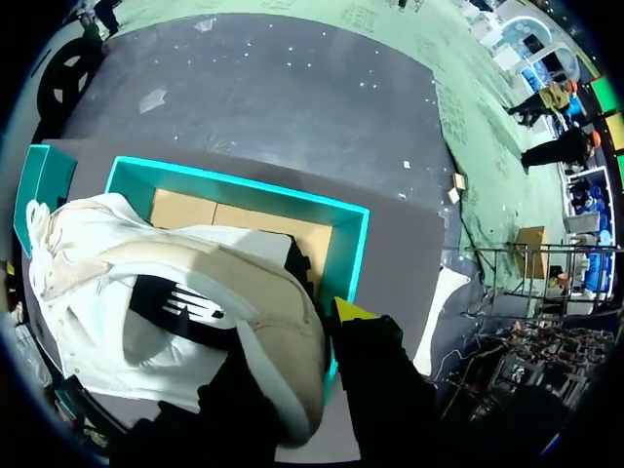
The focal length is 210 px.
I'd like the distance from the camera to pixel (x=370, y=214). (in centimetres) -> About 39.8 centimetres
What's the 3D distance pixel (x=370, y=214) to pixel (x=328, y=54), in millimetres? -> About 1655 millimetres
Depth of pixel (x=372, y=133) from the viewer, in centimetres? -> About 128.4 centimetres
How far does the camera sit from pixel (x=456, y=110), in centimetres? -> About 152.0 centimetres
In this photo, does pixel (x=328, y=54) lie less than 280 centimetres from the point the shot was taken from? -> Yes
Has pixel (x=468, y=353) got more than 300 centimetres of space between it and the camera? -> No
